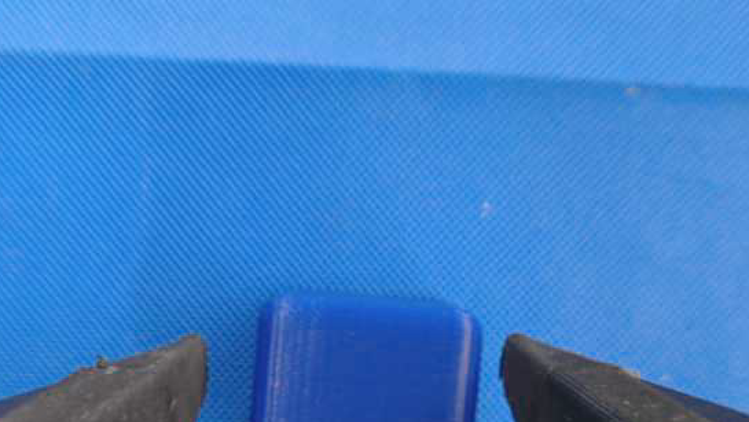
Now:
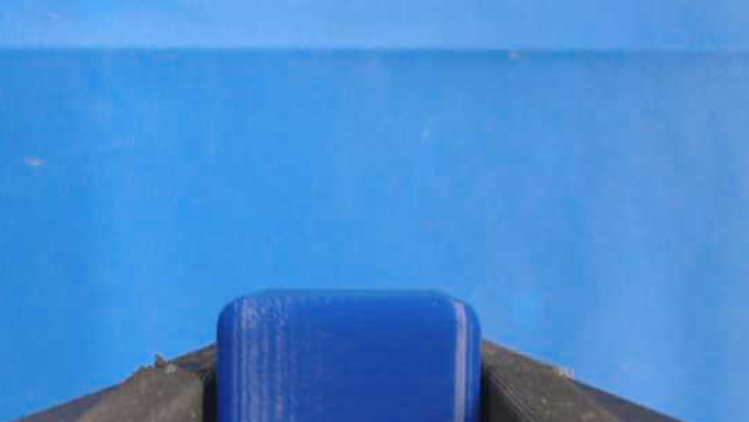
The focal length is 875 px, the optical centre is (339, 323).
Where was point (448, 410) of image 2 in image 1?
moved
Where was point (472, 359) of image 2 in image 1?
moved
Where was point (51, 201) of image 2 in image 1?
out of view
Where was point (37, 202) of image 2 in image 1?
out of view
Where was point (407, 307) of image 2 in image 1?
moved
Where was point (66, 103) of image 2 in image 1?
out of view
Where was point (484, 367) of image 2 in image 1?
on the gripper
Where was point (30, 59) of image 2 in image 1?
out of view
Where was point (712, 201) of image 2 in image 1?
out of view
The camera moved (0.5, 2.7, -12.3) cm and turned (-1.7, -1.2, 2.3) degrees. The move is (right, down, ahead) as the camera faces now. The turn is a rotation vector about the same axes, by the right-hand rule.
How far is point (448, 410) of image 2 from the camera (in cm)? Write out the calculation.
In image 1: it moved, so can't triangulate
Depth by eye ≈ 12.3 cm
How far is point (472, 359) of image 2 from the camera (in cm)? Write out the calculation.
In image 1: it moved, so can't triangulate
Depth by eye ≈ 12.4 cm
